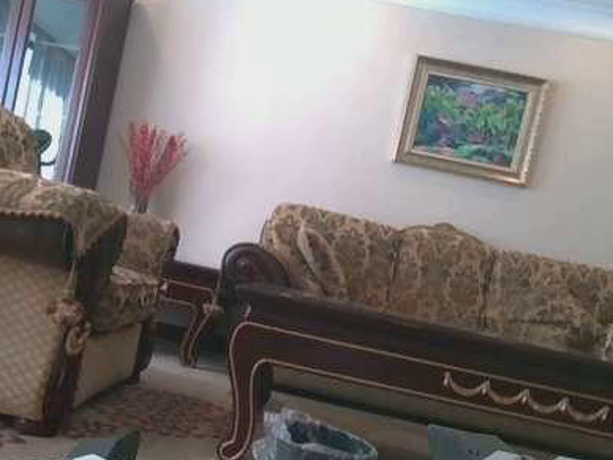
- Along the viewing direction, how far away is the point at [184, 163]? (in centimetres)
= 390.6
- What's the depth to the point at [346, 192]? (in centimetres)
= 389.0
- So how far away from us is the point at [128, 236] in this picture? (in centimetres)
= 237.9
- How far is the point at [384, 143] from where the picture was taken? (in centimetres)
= 391.4
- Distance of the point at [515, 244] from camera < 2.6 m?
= nope
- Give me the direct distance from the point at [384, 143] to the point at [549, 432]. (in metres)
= 1.937
